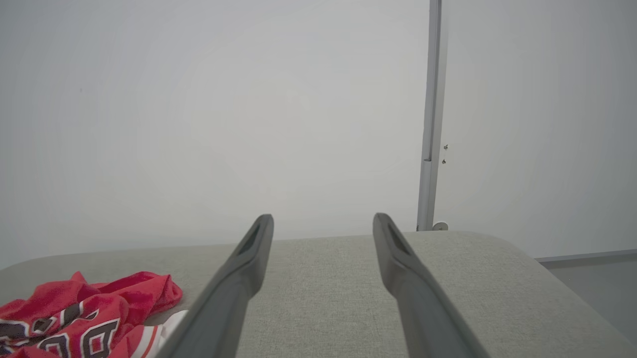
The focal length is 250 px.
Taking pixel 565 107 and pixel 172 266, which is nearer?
pixel 172 266

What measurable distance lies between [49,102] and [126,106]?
0.182 meters

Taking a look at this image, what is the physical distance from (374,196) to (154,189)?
54.3 cm

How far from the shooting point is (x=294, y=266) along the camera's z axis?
0.399m

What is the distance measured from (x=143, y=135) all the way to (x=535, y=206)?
1.039 m

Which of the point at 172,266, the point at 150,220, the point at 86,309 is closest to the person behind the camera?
the point at 86,309

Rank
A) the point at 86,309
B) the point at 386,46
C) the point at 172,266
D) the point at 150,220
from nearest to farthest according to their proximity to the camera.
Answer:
the point at 86,309 < the point at 172,266 < the point at 386,46 < the point at 150,220

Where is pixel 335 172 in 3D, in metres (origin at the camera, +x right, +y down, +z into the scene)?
(0.043, -0.014, 0.599)

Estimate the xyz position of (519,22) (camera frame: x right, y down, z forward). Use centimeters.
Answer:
(45.5, -35.3, 53.5)

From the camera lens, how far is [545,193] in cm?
67.0

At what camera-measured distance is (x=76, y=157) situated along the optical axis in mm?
568

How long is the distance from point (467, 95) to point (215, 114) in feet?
1.932

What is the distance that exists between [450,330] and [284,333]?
0.275 meters

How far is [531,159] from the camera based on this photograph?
2.096ft

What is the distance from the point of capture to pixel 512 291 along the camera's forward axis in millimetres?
324

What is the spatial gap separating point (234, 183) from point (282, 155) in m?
0.140

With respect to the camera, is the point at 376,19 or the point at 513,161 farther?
the point at 513,161

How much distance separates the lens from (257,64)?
0.520 meters

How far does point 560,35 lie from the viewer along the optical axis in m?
0.545

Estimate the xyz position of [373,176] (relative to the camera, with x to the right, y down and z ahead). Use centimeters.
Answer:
(13.7, -0.5, 60.5)

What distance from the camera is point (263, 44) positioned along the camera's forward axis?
509 millimetres

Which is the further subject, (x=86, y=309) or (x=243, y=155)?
(x=243, y=155)

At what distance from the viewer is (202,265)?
1.381 feet
